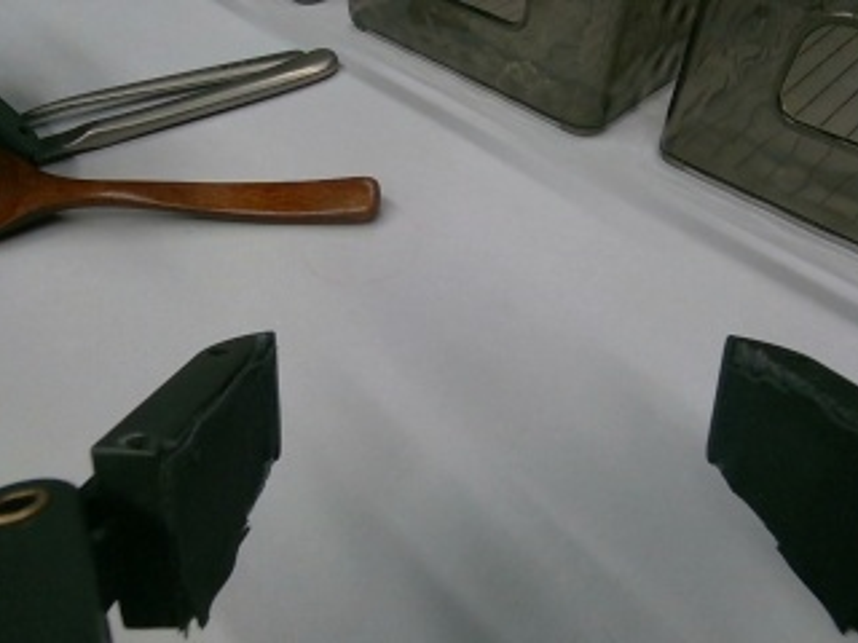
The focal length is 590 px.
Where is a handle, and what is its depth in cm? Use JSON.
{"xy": [336, 199], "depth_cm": 19.6}
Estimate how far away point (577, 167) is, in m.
0.212
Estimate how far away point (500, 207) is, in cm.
19.9
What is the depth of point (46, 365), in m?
0.165
